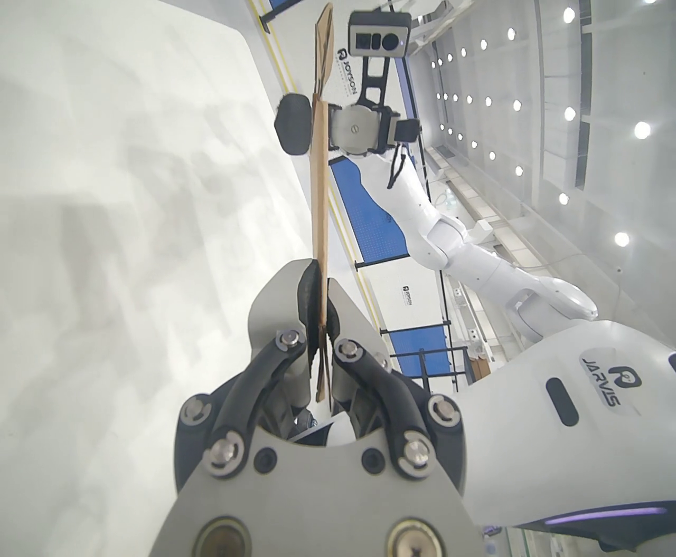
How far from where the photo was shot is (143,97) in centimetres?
25.8

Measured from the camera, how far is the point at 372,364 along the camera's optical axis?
0.083m

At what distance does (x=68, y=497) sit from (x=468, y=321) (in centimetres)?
522.8

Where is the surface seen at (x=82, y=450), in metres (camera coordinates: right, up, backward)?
(-0.166, -0.115, -0.159)

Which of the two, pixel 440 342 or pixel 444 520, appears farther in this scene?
pixel 440 342

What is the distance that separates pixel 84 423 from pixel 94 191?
0.595 ft

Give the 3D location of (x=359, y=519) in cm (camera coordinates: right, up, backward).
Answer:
(0.7, -4.6, -4.7)

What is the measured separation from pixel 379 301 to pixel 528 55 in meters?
4.820

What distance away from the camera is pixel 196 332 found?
276mm

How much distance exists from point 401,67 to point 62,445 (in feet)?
10.314

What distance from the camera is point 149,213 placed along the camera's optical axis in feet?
0.812

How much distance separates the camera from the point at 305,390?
9.2 cm

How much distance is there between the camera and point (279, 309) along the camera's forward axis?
10.5 centimetres

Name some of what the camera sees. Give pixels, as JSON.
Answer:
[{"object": "carton", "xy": [318, 210]}]

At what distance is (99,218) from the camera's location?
202 mm

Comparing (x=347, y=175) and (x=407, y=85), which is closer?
(x=407, y=85)

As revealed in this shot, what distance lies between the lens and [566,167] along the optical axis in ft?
12.508
